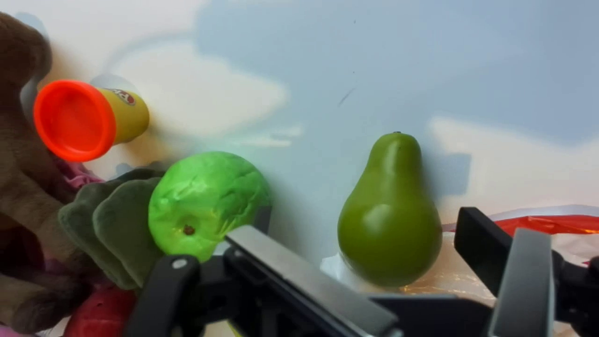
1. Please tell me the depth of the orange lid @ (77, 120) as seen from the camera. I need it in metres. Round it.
0.22
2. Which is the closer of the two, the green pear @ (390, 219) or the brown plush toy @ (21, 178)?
green pear
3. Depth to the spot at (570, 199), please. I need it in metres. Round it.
0.23
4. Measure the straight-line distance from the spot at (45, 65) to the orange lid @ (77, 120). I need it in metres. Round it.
0.08
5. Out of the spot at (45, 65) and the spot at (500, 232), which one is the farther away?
spot at (45, 65)
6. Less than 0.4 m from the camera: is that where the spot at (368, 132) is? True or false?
true
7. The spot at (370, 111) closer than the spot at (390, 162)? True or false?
false
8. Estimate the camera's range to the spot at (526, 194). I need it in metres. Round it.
0.24
